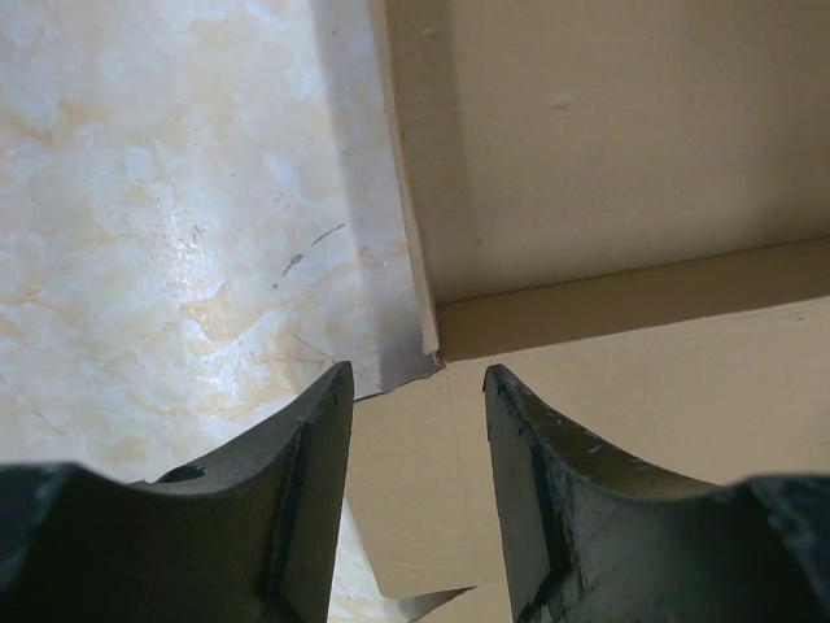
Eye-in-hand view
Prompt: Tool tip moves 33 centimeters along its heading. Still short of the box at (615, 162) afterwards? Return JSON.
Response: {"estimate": false}

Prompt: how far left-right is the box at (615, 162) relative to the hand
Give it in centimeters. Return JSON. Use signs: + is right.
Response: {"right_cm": 9.3}

